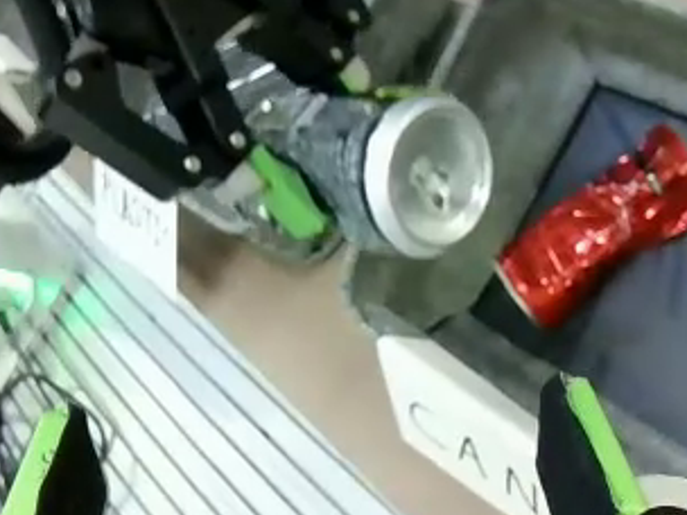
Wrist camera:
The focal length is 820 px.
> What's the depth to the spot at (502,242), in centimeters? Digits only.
49.6
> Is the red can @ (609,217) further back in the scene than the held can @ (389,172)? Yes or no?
yes
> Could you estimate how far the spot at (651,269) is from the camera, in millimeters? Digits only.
448
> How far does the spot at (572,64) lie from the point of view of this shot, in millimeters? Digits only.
482
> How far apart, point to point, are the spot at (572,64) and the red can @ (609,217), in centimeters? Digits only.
11.2
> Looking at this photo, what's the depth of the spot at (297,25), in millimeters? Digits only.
280
